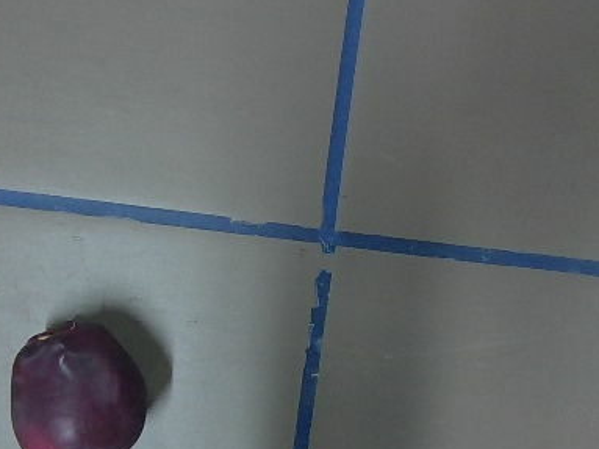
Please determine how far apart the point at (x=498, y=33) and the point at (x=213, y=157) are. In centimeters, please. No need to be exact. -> 20
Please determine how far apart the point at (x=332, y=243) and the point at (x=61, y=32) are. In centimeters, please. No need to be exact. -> 21
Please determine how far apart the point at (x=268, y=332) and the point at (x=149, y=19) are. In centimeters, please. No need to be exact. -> 21
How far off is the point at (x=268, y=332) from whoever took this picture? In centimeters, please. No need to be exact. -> 47
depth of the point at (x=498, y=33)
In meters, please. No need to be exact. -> 0.47
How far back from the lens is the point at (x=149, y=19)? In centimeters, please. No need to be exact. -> 45
